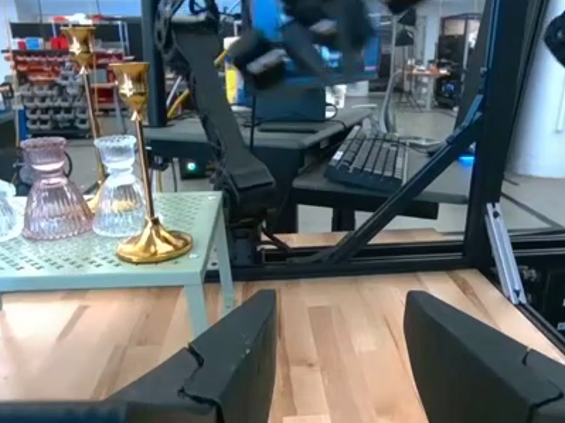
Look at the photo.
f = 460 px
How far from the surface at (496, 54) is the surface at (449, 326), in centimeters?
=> 60.5
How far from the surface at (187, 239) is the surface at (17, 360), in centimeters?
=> 26.5
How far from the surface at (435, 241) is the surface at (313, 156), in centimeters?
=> 36.7
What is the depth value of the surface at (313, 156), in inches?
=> 40.1
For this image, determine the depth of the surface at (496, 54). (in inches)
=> 23.1
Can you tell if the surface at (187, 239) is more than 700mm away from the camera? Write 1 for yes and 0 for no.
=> 0
